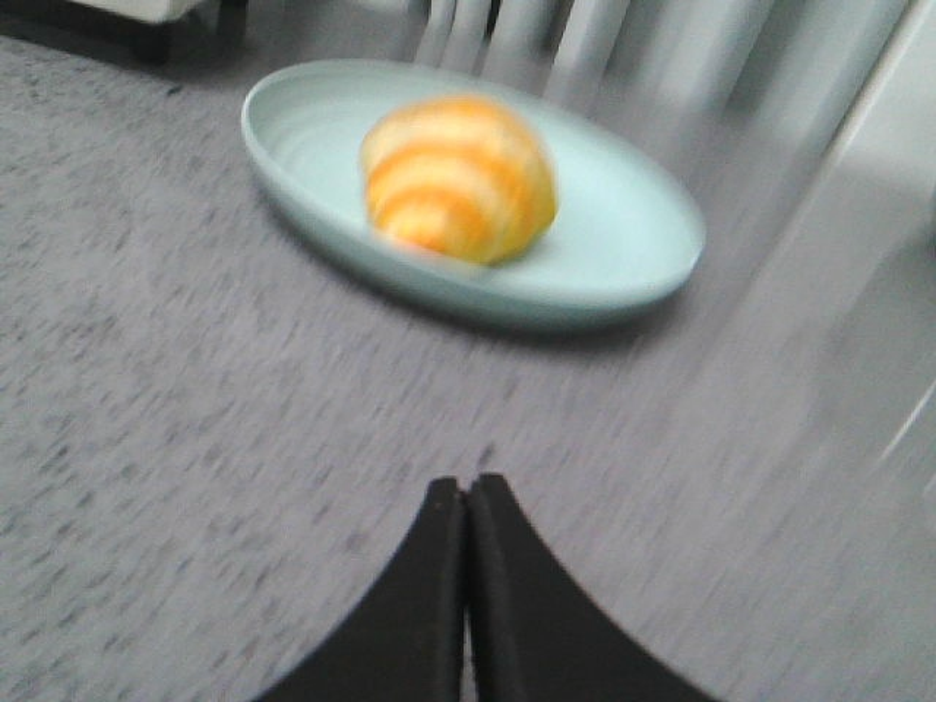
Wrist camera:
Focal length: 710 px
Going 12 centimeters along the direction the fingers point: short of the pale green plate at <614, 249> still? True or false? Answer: true
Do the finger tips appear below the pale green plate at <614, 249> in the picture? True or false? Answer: true
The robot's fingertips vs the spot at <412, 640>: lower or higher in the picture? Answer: higher
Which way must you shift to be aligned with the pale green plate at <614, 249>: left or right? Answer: right
